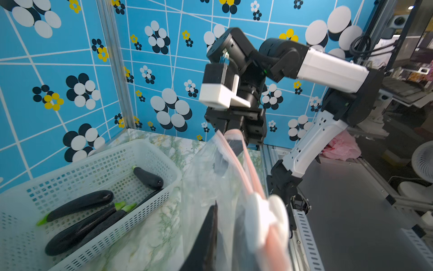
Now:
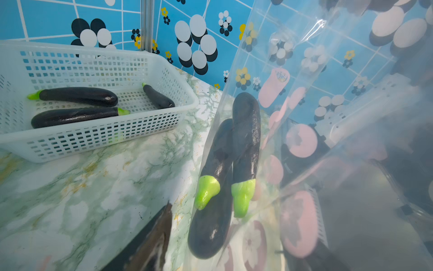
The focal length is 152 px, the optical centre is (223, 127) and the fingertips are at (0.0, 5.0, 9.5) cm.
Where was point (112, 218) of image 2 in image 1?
out of view
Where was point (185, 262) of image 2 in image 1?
out of view
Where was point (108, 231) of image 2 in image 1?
out of view
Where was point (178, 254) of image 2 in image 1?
out of view
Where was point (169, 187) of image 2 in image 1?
[172, 264]
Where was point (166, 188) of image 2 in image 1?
[170, 266]
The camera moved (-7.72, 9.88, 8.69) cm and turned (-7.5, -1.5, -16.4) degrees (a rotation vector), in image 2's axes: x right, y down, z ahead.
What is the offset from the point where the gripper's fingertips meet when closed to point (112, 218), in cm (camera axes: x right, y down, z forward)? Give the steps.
Same point in image 1: out of view, so can't triangulate
Depth ≈ 25.9 cm
Right of the camera ≈ -19.1 cm
Down from the camera ≈ 14.5 cm
Offset = (right, down, depth) - fingertips = (-19.1, 14.5, 25.9) - (0.0, 5.0, 9.5) = (-19.1, 9.5, 16.4) cm
Would the fingertips close on that exact spot? no
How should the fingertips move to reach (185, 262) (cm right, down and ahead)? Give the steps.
Same point in image 1: out of view, so can't triangulate
Depth ≈ 25.4 cm
Right of the camera ≈ -6.3 cm
Down from the camera ≈ 21.2 cm
Offset = (right, down, depth) - fingertips = (-6.3, 21.2, 25.4) - (0.0, 5.0, 9.5) = (-6.3, 16.2, 15.9) cm
Would the fingertips close on that exact spot? no
